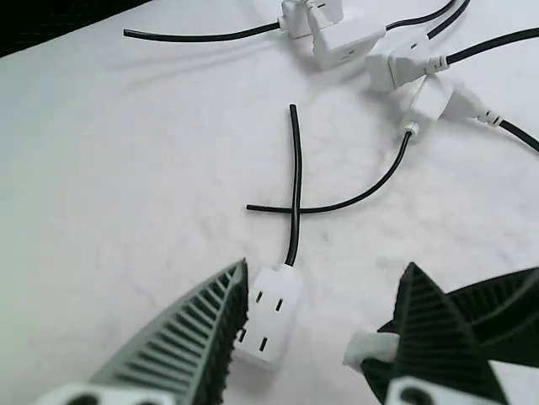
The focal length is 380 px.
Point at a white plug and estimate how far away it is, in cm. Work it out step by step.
Position in the image: (275, 290)
Edge pixels: (254, 363), (283, 264)
Apparent size = sqrt((283 - 254)**2 + (363 - 264)**2) = 103 px
Physical size ~ 5.7 cm
Depth = focal length * physical size / apparent size = 380 * 5.7 / 103 = 21.0 cm
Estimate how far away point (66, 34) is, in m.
0.386
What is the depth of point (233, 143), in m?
0.286
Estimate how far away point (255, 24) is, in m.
0.352
